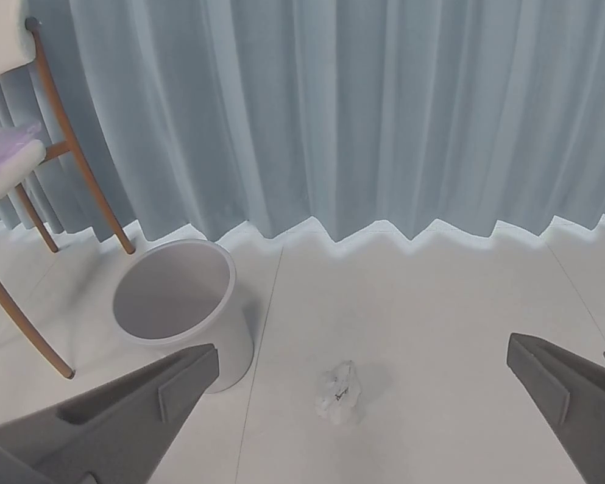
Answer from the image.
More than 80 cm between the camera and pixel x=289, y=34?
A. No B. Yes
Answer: A. No
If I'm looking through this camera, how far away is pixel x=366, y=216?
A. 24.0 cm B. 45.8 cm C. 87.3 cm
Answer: C. 87.3 cm
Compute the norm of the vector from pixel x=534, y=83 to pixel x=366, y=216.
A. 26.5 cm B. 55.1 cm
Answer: B. 55.1 cm
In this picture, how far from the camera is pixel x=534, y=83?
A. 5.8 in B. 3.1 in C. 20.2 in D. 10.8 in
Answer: C. 20.2 in
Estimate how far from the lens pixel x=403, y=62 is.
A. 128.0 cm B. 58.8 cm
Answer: B. 58.8 cm
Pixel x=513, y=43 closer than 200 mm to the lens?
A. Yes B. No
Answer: B. No
